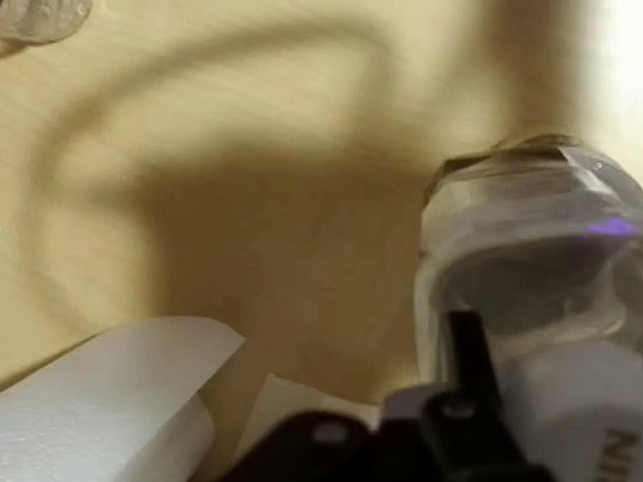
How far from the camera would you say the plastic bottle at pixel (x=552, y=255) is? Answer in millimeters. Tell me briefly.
170 millimeters from the camera.
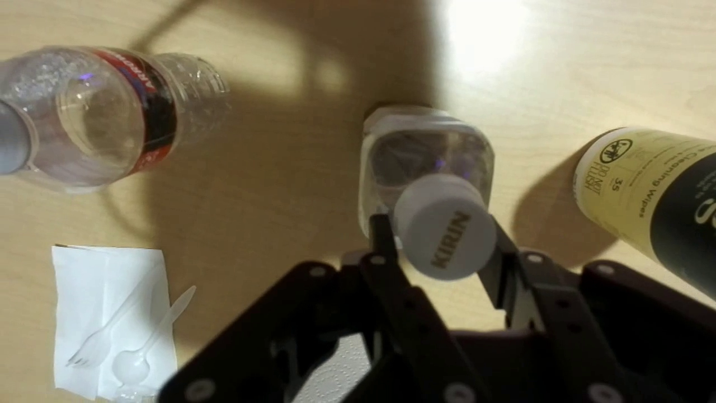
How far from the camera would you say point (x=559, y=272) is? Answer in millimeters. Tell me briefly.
123 millimeters from the camera.
